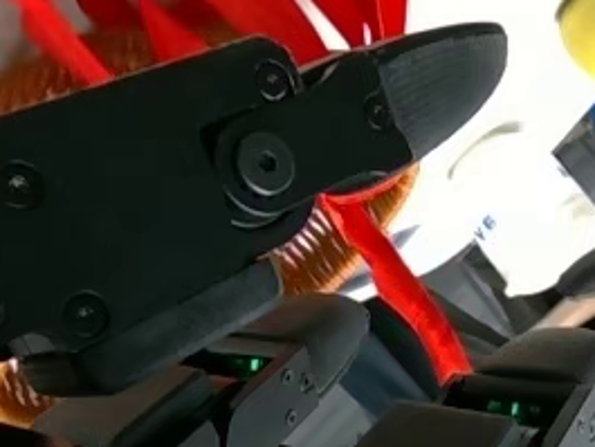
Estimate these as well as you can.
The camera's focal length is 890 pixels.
how far away is the spot at pixel (189, 333) from the camera in this shot
Report lengths in mm. Digits only. 88
Tell me the distance from the viewpoint to the spot at pixel (519, 223). Report lengths in mm. Digits only. 605
How far apart are the spot at pixel (144, 180) and the spot at pixel (52, 129) in real space, point to point? Report lengths in mm. Digits only. 9
Can you tell me whether the spot at pixel (569, 90) or the spot at pixel (52, 129) is closer to the camera? spot at pixel (52, 129)
How much distance separates the camera from the spot at pixel (187, 37)? Report lengths in mm. Digits only. 290
For this image, determine the depth of the spot at pixel (37, 201). Report lengths in mm. Digits only. 77
How far is the spot at pixel (144, 180) from where the picture was taken? Report lengths in mm. Digits only. 82
What's the length of the vector from the spot at pixel (37, 201) to the spot at pixel (569, 90)? Report lengths in mm. Digits only. 664
